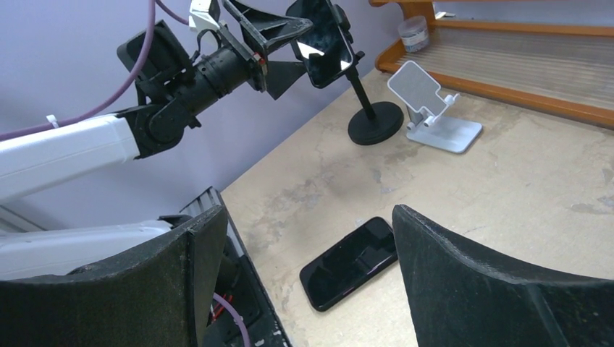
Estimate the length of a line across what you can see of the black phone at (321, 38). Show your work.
Real size ≈ 7.9 cm
Edge pixels: (294, 51), (341, 30)
Size in the image = √((341 − 294)² + (51 − 30)²) = 51 px
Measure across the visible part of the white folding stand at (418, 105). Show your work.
Real size ≈ 15.8 cm
Edge pixels: (388, 82), (470, 144)
Size in the image = √((470 − 388)² + (144 − 82)²) = 103 px
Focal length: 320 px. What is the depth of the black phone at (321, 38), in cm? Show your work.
Depth = focal length × real size ÷ size in the image = 320 × 7.9 ÷ 51 = 49.6 cm
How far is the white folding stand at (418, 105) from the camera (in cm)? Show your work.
Depth = focal length × real size ÷ size in the image = 320 × 15.8 ÷ 103 = 49.1 cm
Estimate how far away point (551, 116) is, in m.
0.450
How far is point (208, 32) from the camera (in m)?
0.438
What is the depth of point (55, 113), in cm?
55.1
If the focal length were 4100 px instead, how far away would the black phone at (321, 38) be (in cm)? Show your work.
Depth = focal length × real size ÷ size in the image = 4100 × 7.9 ÷ 51 = 635.1 cm
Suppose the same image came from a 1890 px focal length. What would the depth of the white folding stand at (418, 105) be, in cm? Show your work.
Depth = focal length × real size ÷ size in the image = 1890 × 15.8 ÷ 103 = 289.9 cm
